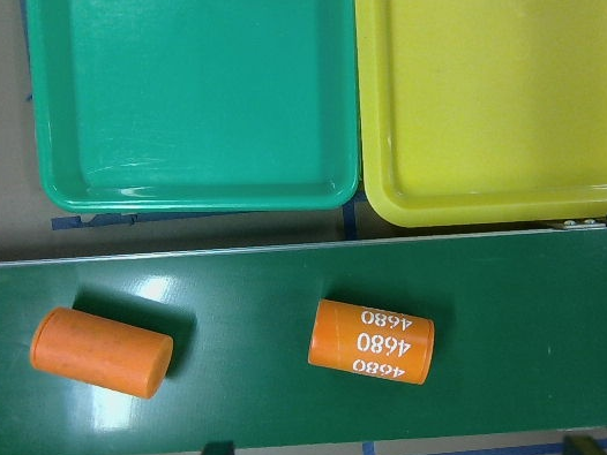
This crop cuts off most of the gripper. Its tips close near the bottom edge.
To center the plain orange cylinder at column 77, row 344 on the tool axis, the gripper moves 21 centimeters to the left and 3 centimeters down.
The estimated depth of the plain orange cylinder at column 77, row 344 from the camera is 37 centimeters.
